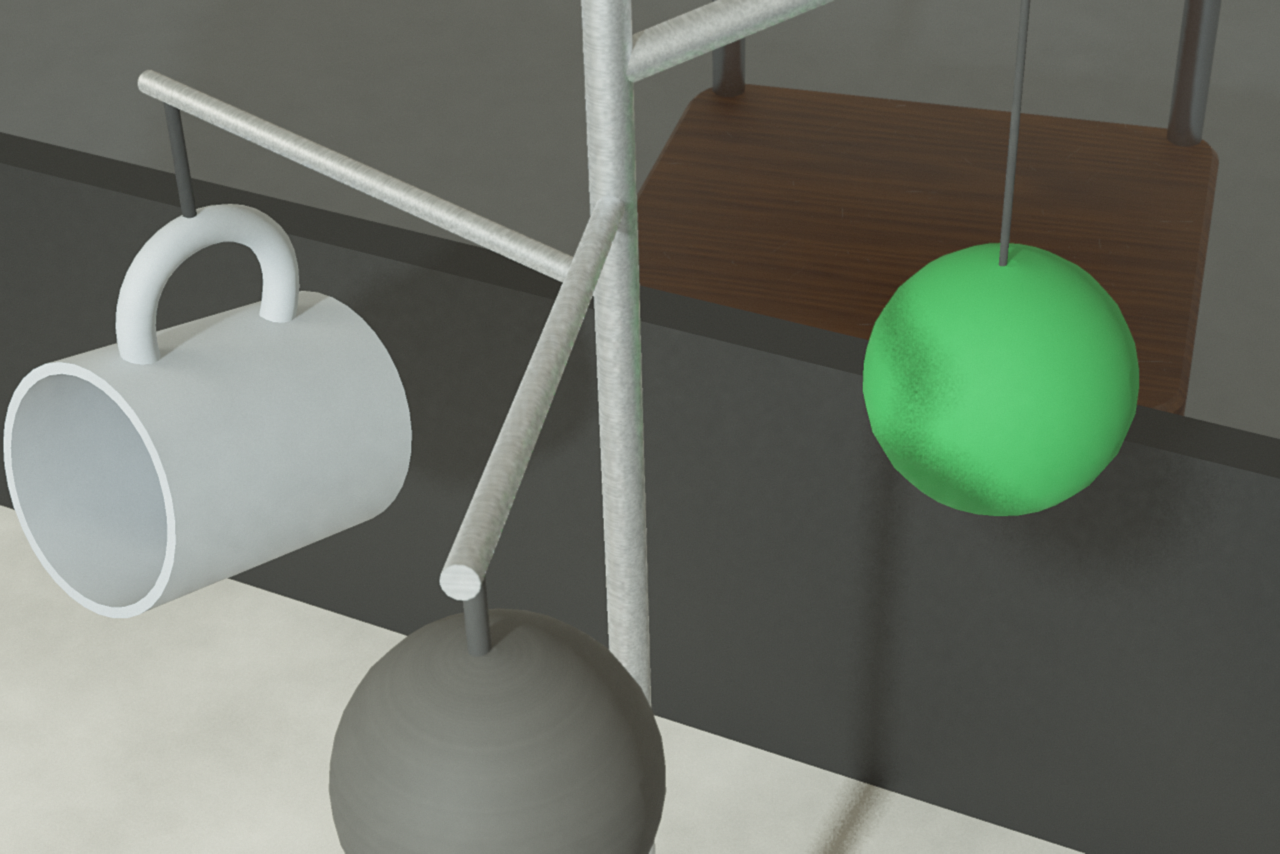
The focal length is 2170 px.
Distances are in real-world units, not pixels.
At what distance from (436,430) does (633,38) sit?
1.220ft

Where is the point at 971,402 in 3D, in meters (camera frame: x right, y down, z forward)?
(0.077, -0.006, 0.501)

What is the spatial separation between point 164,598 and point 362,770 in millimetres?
239

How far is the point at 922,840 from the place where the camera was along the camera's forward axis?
0.771 meters

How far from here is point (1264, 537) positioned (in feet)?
2.159

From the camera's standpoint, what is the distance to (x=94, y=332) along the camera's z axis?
85.2cm

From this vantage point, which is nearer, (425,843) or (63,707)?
(425,843)

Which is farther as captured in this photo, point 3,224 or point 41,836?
point 3,224

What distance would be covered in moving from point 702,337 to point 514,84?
2.210 meters

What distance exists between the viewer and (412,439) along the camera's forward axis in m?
0.803

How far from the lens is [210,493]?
555mm

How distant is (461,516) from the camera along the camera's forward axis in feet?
2.672

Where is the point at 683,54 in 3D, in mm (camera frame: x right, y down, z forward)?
(9, -76, 441)

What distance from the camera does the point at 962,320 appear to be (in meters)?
0.504

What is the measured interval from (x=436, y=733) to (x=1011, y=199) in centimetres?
22.7

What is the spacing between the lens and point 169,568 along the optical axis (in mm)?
554

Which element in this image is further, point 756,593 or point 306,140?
point 756,593
